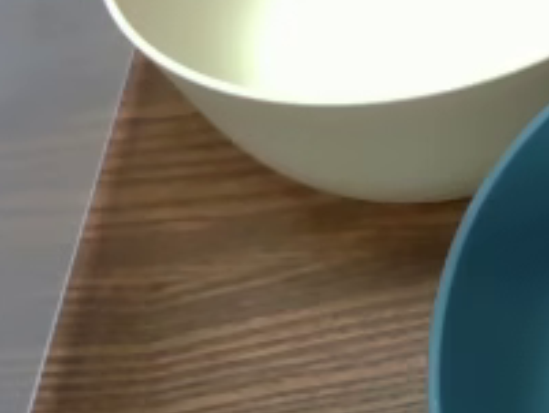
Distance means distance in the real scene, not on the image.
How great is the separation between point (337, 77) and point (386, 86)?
16 mm

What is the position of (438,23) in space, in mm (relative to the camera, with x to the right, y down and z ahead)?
(53, -59, 285)

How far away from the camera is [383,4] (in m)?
0.30

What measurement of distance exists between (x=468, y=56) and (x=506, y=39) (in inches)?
0.52

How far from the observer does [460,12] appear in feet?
0.94

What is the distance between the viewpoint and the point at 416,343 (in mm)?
221

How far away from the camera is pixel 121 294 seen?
0.861 feet

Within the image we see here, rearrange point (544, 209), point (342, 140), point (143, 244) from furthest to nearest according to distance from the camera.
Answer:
1. point (143, 244)
2. point (342, 140)
3. point (544, 209)

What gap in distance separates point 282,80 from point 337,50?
2.0cm

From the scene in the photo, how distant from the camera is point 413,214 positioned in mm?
247

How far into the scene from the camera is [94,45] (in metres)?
0.28

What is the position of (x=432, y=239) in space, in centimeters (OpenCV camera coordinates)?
(4.3, 0.9, 23.9)

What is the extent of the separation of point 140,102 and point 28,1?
6.5 cm

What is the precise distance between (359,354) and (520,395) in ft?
0.19

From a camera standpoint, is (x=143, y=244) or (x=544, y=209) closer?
(x=544, y=209)

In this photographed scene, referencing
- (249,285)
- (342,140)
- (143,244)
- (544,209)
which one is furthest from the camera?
(143,244)

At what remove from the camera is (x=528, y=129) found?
0.547 ft

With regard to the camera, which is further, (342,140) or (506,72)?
(342,140)

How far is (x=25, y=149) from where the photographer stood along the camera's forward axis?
25.0 cm

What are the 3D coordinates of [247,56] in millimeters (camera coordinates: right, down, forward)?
(-7, -46, 289)

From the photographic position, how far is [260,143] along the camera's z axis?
22.2cm

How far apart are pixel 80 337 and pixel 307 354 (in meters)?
0.07

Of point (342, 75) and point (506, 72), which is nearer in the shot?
point (506, 72)
